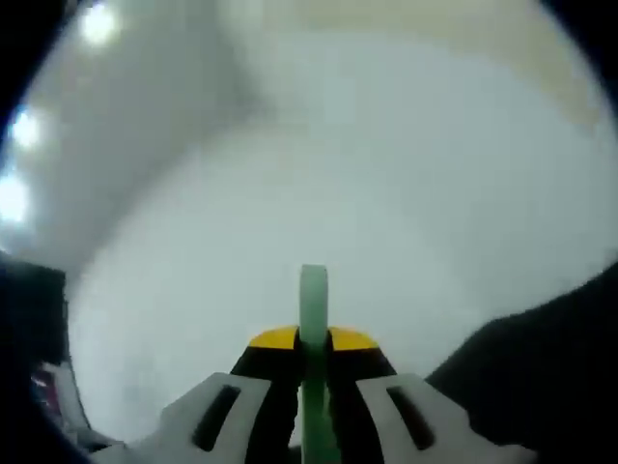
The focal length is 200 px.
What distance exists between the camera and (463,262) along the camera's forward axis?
420mm

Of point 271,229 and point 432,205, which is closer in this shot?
point 432,205

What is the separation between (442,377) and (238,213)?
2.745ft

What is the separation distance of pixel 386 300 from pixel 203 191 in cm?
86.2

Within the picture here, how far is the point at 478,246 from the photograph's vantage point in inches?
14.33

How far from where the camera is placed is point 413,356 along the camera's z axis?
415 mm

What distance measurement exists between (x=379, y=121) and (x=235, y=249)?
0.596 meters

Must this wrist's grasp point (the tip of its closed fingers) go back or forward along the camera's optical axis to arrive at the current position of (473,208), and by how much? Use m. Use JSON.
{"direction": "forward", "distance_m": 0.212}

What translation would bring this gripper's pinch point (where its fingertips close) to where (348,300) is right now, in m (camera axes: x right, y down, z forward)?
(0.089, 0.126, 0.398)

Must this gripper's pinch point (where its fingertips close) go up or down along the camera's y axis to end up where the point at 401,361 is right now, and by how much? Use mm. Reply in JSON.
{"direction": "down", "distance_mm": 278}

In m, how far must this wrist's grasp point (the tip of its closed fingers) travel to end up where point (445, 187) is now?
0.422

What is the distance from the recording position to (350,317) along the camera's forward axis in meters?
0.503

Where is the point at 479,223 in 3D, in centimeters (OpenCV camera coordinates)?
(37.7, -2.1, 34.2)

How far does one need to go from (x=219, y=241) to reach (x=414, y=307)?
0.673 m

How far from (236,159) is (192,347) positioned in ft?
2.700

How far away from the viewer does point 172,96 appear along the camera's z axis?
2.308 ft

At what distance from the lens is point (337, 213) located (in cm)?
65.2

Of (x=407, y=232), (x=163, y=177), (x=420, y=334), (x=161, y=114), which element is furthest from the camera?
(x=163, y=177)

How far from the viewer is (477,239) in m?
0.361

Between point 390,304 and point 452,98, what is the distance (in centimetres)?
50.9

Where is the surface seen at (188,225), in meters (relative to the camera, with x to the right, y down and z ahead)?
(-0.524, -0.031, 0.765)

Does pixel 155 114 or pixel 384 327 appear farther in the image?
pixel 155 114

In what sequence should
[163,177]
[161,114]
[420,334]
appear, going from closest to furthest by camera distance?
1. [420,334]
2. [161,114]
3. [163,177]

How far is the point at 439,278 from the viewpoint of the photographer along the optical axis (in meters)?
0.488

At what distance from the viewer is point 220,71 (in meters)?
0.750

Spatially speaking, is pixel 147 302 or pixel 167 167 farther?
pixel 167 167

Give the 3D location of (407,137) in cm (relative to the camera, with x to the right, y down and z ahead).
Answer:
(22.6, -22.2, 40.1)
